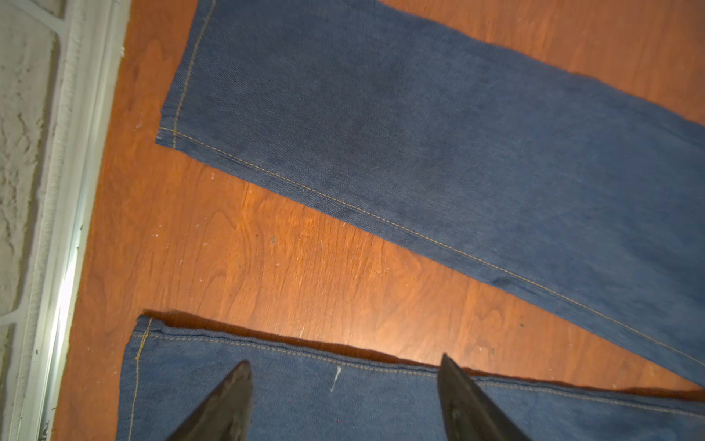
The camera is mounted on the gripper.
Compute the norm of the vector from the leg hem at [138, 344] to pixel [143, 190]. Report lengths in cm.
13 cm.
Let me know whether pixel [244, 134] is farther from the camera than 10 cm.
Yes.
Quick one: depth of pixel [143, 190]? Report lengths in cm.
21 cm.
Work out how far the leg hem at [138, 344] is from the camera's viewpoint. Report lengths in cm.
22 cm.
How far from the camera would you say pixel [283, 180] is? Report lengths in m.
0.21 m.
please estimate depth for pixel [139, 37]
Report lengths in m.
0.20 m.
